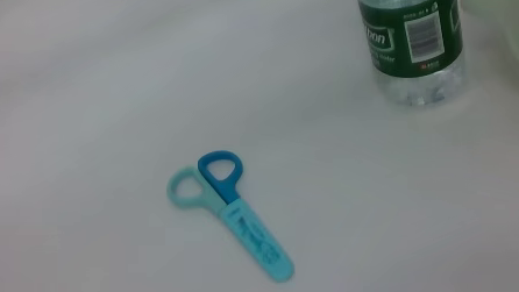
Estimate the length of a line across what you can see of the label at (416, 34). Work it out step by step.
Physical size: about 5.6 cm
Opposite edges: (369, 44), (460, 25)
Apparent size = sqrt((460 - 369)^2 + (44 - 25)^2) = 93 px
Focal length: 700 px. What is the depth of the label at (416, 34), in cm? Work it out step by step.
Depth = focal length * physical size / apparent size = 700 * 5.6 / 93 = 42.2 cm
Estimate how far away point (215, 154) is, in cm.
47.8
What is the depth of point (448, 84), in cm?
45.1
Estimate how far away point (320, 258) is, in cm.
39.4
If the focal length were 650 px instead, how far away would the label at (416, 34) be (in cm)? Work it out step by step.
Depth = focal length * physical size / apparent size = 650 * 5.6 / 93 = 39.1 cm
